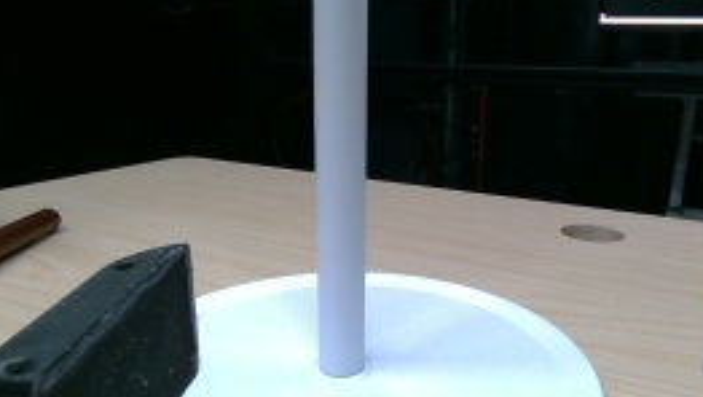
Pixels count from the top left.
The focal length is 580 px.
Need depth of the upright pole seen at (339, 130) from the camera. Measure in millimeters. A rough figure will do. 211 millimetres
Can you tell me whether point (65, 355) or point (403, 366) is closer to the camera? Point (65, 355)
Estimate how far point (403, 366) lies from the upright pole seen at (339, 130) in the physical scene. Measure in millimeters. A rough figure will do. 101 millimetres
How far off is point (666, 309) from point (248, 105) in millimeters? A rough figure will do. 768 millimetres
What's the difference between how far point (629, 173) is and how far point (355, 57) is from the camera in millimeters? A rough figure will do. 1317 millimetres
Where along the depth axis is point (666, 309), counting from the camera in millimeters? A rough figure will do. 305 millimetres
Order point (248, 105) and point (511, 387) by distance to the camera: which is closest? Point (511, 387)
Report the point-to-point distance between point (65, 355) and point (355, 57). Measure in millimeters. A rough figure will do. 159 millimetres
